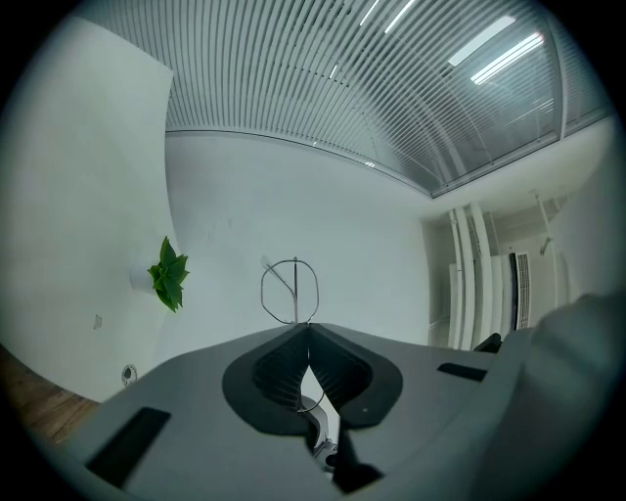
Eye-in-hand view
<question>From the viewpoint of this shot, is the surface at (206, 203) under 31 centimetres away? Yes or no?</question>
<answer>No.</answer>
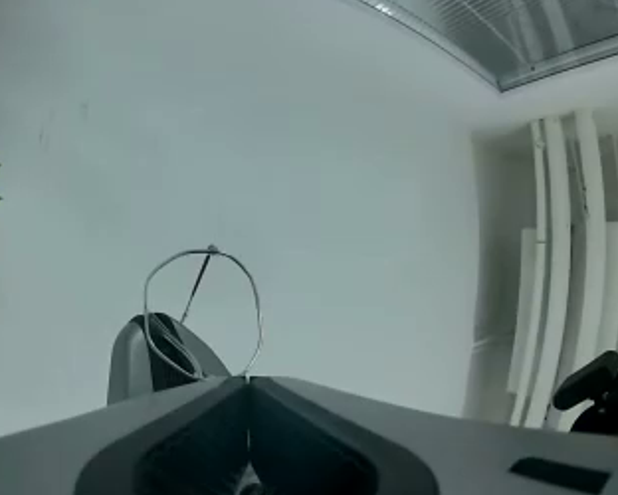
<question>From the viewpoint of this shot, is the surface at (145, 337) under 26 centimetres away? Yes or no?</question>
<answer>Yes.</answer>
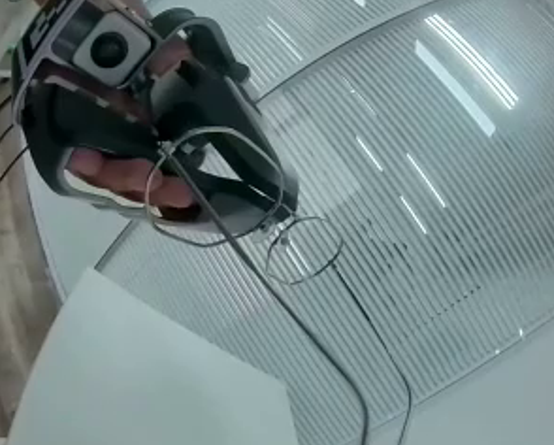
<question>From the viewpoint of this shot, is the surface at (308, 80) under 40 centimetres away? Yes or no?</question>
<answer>No.</answer>
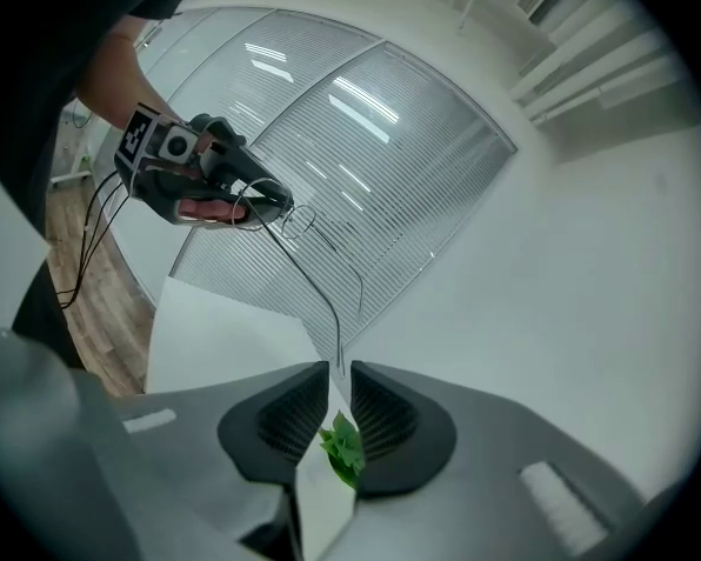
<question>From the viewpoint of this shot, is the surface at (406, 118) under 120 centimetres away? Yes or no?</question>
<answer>Yes.</answer>
